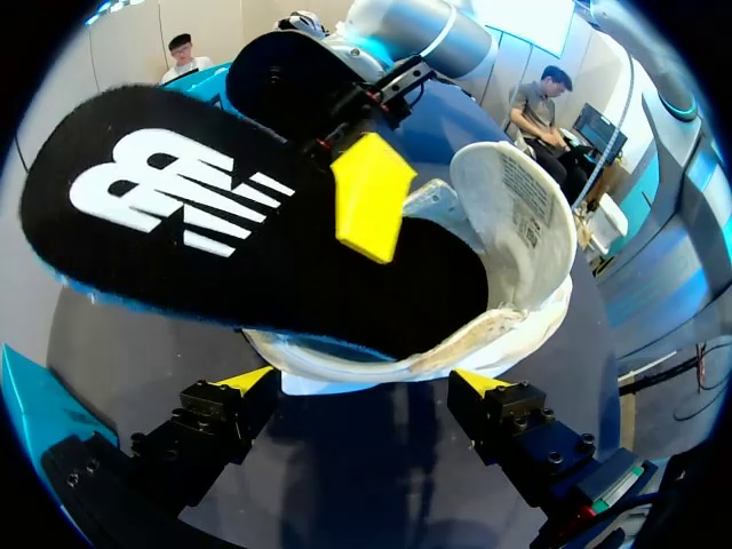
distance from camera to the insole at (230, 229) (inches)	2
the spot at (249, 384) range from camera (inches)	3
far object the spot at (516, 372) vs the spot at (388, 450)	spot at (516, 372)
the spot at (340, 126) compared to the spot at (223, 349), nearer	spot at (340, 126)
distance from camera to the spot at (414, 145) (inches)	14
measured depth of the spot at (424, 357) (inches)	4
spatial distance the insole at (230, 229) to the spot at (388, 450) (inches)	7
